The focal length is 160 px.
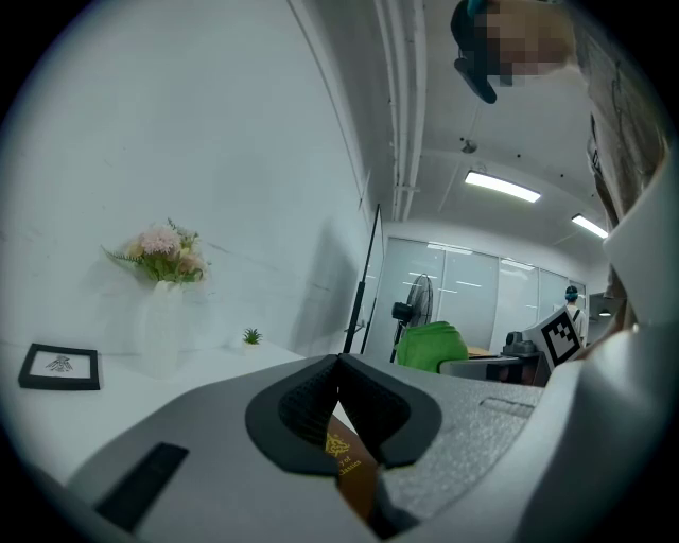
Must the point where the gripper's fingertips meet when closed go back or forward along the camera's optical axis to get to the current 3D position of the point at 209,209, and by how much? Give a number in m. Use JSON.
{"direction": "forward", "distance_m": 0.236}

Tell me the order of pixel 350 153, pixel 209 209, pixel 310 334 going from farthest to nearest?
1. pixel 350 153
2. pixel 310 334
3. pixel 209 209

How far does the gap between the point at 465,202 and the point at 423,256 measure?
5.244ft

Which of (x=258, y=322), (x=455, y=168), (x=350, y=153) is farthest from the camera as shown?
(x=455, y=168)

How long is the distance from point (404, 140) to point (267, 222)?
182.2 cm

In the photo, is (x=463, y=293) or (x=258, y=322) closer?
(x=258, y=322)

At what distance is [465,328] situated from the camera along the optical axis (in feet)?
7.73

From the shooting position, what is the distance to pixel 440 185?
2.65 metres

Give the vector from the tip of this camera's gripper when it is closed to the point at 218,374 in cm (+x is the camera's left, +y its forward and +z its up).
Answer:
(30.6, 18.9, -20.1)

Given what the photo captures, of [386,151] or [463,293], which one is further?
[463,293]

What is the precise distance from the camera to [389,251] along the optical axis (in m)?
3.00

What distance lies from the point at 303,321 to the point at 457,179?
3.45m

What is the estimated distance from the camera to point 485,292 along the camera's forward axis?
237.2 centimetres

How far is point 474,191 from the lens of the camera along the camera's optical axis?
2467mm

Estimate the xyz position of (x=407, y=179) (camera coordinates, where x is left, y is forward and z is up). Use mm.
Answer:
(-1013, 2052, 1359)

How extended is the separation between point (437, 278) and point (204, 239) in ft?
10.49

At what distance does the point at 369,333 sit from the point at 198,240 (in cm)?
285.5

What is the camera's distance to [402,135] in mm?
1347

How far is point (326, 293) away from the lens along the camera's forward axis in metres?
1.26

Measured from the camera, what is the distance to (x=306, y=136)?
63.9 centimetres

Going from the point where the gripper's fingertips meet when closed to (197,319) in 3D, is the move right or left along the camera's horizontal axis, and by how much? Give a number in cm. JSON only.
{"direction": "left", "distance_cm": 40.6}

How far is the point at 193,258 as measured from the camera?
0.25 metres

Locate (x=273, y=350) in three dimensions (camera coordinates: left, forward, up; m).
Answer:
(0.258, 0.569, -0.310)

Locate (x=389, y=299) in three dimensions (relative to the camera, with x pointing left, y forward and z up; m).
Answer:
(-0.926, 2.806, -0.500)

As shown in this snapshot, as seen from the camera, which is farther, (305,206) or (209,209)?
(305,206)

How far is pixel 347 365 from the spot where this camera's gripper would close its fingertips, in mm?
18

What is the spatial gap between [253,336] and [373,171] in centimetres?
259.8
